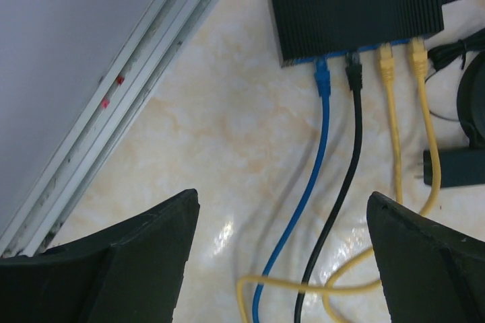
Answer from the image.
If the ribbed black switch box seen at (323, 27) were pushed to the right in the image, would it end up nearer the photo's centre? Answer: No.
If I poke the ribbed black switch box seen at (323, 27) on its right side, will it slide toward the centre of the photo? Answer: Yes.
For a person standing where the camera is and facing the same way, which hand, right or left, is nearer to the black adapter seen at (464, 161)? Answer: Right.
